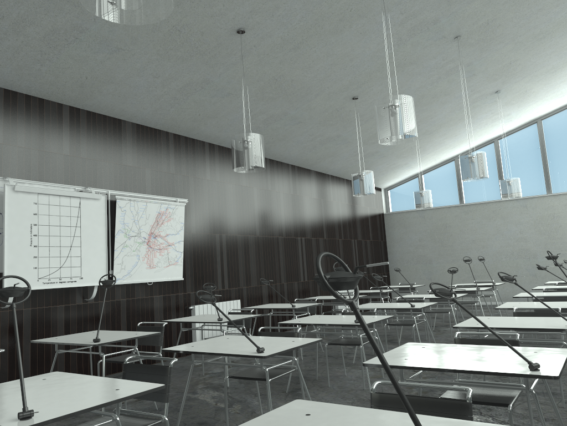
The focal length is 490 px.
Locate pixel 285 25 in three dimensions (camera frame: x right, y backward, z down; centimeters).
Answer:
(2, -578, -221)

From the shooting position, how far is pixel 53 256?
5.28 m

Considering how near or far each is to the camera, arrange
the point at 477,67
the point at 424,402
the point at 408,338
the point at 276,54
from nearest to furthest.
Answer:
the point at 424,402 → the point at 276,54 → the point at 408,338 → the point at 477,67

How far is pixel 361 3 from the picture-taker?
19.1 ft

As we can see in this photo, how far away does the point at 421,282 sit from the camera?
13.0 meters

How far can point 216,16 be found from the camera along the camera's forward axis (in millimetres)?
5303

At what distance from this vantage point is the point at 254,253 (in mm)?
8597

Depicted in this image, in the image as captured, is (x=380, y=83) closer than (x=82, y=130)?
No

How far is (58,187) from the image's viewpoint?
5.64 meters

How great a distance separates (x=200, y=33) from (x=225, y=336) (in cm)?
339

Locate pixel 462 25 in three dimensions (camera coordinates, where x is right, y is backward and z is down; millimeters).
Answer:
(2530, -6937, -2648)

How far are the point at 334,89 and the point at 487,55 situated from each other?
2.68m

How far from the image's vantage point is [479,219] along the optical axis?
12317mm

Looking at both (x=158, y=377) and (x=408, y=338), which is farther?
(x=408, y=338)

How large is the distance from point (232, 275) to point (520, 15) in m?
5.85

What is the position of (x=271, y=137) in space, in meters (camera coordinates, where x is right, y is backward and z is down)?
(-0.21, -8.53, -1.30)

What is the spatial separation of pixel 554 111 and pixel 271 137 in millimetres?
7566

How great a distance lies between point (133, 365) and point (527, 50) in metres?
8.21

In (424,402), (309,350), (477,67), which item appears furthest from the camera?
(477,67)

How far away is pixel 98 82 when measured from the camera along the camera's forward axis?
5.72 m

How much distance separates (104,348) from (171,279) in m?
1.29

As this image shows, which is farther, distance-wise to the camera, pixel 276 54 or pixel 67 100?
pixel 276 54

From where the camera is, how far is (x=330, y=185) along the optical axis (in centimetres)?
1131
